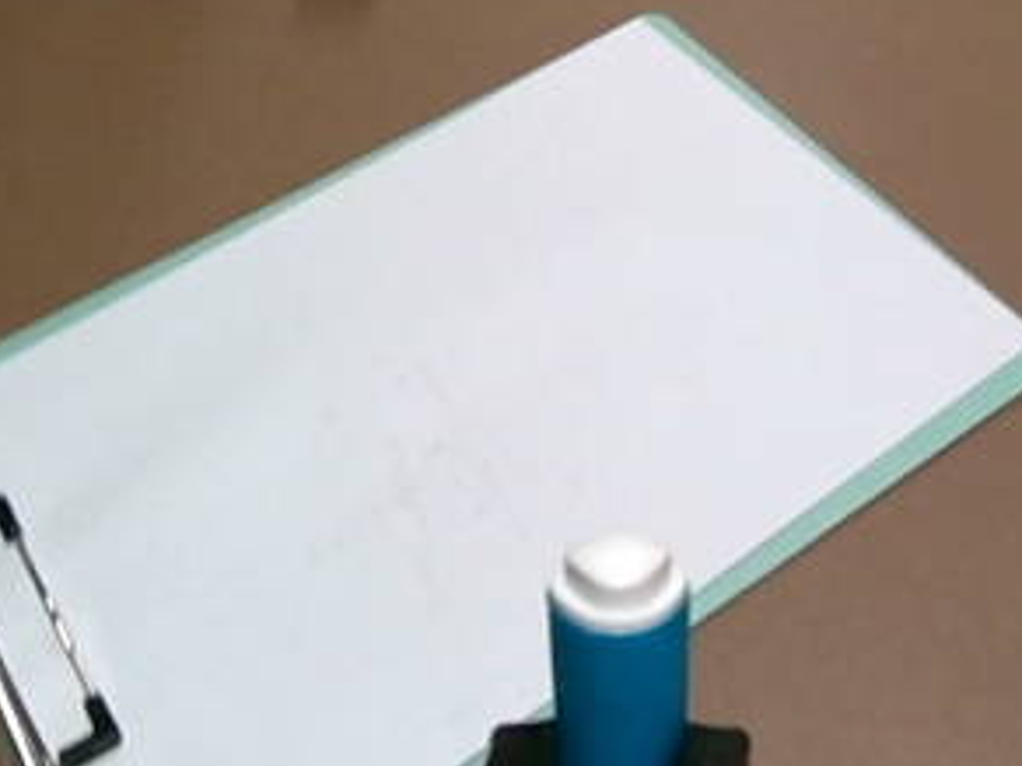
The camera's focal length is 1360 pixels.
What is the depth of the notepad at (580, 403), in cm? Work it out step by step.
Real span ≈ 28.4 cm
Endpoints: (80, 659), (918, 231)
Span in pixels = √((918 − 80)² + (659 − 231)²) = 941 px
Distance from the camera = focal length × real span / span in pixels = 1360 × 28.4 / 941 = 41.0 cm
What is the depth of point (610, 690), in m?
0.144
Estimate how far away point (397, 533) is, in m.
0.390
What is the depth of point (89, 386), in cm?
42.9
